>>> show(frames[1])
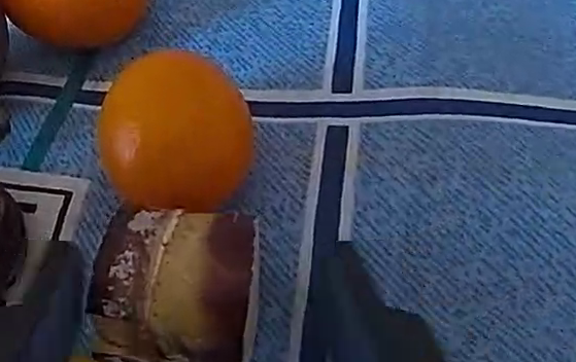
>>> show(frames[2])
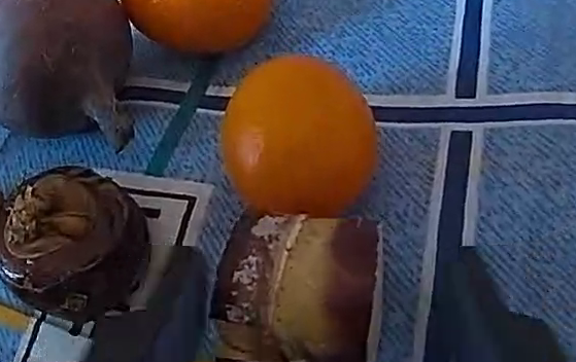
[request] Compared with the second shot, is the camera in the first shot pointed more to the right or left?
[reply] Right.
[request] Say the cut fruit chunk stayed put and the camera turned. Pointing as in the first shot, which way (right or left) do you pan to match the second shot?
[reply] Left.
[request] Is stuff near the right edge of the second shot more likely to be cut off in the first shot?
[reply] No.
